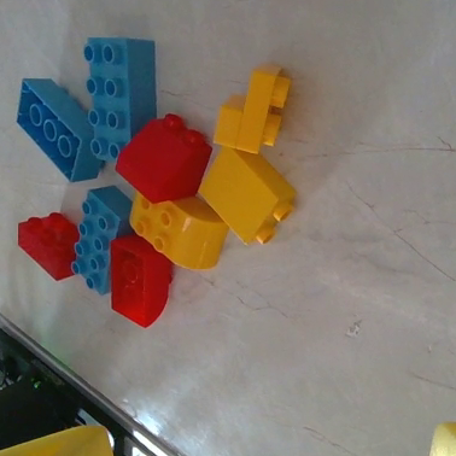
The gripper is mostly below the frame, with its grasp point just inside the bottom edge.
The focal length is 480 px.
from the fingertips, is the red curved lego at pixel <164, 161> under 9 cm away
Answer yes or no. Answer: No
How much left-right adjustment before the fingers are lined up with the blue brick at pixel <52, 117>? Use centimetres. Just the number. Use signs: + is right. Answer: -13.1
I'd like the distance from the camera to the yellow lego at pixel <241, 187>. Use centimetres. Just the number. Answer: 22.0
